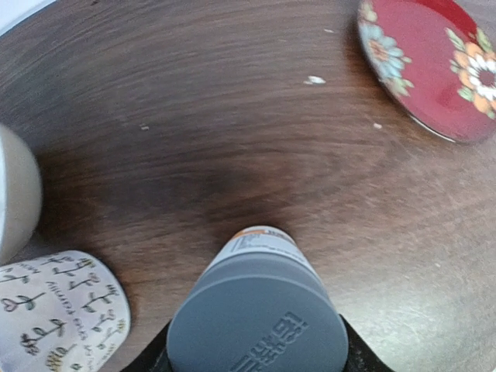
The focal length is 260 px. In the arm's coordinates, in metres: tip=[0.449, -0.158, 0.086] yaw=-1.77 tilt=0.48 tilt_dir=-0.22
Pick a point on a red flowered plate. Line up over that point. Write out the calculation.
Red flowered plate: at (429, 54)
Spot straight below the gripper: (257, 279)
Error right in the image ≈ 0.145 m
Error up in the image ≈ 0.174 m
Image right, in the arm's axes = (cos(yaw), sin(yaw)) = (cos(-1.77), sin(-1.77)) = (-0.198, -0.980)
Image up, in the arm's axes = (-sin(yaw), cos(yaw)) = (0.980, -0.198)
Move = error right × image right + error up × image up = 0.145 × (-0.198, -0.980) + 0.174 × (0.980, -0.198) = (0.142, -0.177) m
New position = tip + move = (0.449, -0.158) + (0.142, -0.177) = (0.591, -0.335) m
Distance to move = √(0.142² + (-0.177)²) = 0.227 m
Already lined up (within 0.02 m)? 0.227 ≥ 0.02, so no
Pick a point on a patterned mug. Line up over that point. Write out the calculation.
Patterned mug: at (66, 313)
Spot straight below the gripper: (257, 279)
Error right in the image ≈ -0.100 m
Error up in the image ≈ -0.009 m
Image right, in the arm's axes = (cos(yaw), sin(yaw)) = (cos(-1.77), sin(-1.77)) = (-0.198, -0.980)
Image up, in the arm's axes = (-sin(yaw), cos(yaw)) = (0.980, -0.198)
Move = error right × image right + error up × image up = -0.100 × (-0.198, -0.980) + (-0.009) × (0.980, -0.198) = (0.011, 0.100) m
New position = tip + move = (0.449, -0.158) + (0.011, 0.100) = (0.460, -0.058) m
Distance to move = √(0.011² + 0.100²) = 0.101 m
Already lined up (within 0.02 m)? 0.101 ≥ 0.02, so no
